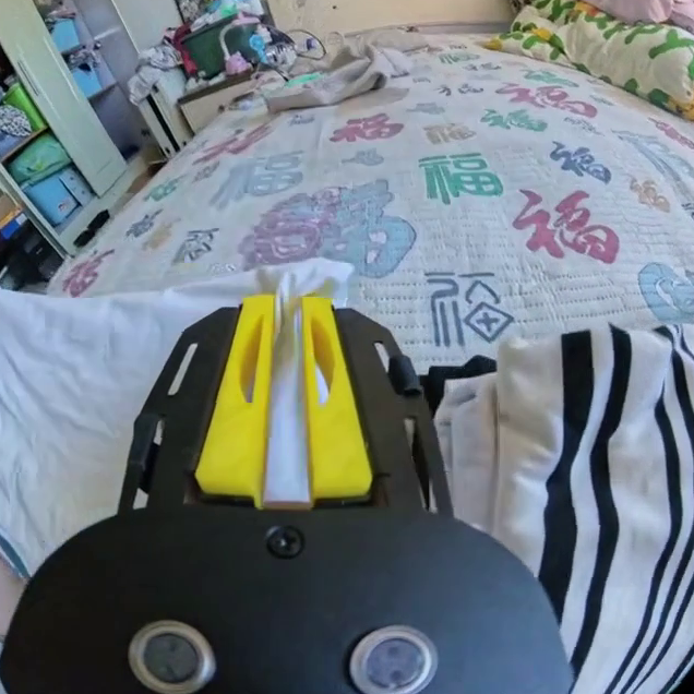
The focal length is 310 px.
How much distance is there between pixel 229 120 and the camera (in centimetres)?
72.6

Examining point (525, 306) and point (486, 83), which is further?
point (486, 83)

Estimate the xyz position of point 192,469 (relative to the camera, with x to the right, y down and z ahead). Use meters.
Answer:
(-0.033, 0.028, 0.060)

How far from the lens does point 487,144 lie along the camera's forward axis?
352 mm

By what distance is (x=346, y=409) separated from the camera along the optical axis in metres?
0.078

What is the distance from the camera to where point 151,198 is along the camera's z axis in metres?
0.513

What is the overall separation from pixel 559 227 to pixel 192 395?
34.9 cm

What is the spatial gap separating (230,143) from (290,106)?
177mm

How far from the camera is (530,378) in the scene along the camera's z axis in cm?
12.3

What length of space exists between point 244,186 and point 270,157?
0.097m

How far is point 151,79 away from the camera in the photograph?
108.2 cm

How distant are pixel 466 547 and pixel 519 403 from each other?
8.8cm

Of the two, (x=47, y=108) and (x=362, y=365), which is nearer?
(x=362, y=365)

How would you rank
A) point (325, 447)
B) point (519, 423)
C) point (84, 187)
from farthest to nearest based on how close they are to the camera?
1. point (84, 187)
2. point (519, 423)
3. point (325, 447)

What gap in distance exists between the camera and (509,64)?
1.980 ft

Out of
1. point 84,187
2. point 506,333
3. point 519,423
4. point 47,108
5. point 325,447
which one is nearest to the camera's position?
point 325,447

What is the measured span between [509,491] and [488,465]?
0.066 feet

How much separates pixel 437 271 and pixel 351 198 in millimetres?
154

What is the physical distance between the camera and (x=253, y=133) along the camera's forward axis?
1.884 feet

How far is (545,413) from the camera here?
113 mm

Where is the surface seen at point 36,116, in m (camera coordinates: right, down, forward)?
(-1.926, -1.434, 0.893)

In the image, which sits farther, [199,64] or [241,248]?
[199,64]

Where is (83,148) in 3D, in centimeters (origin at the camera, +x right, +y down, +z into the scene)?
(-179.3, -135.1, 130.7)
